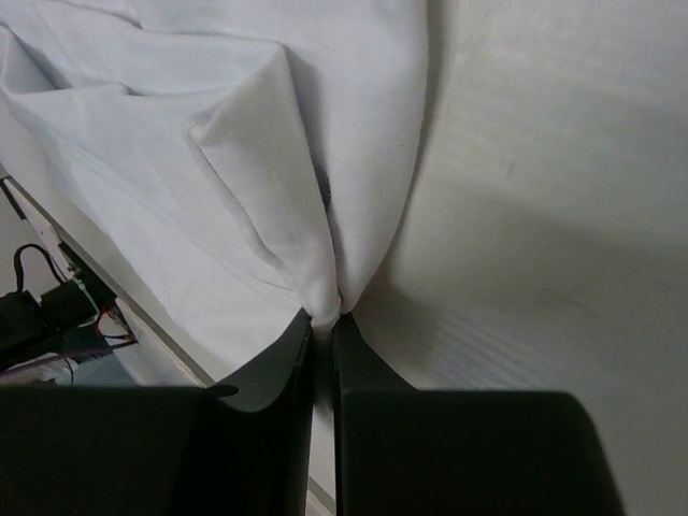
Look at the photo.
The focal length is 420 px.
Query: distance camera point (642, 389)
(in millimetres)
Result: 89mm, roughly.
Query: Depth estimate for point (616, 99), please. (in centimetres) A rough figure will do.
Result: Approximately 6cm.
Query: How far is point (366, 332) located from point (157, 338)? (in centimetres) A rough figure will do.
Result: About 39cm, straight-line.
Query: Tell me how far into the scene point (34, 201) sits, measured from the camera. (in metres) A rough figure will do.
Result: 0.64m from the camera.
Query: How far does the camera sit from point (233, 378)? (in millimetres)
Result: Estimated at 82mm.
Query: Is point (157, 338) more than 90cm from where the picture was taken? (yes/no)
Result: No.
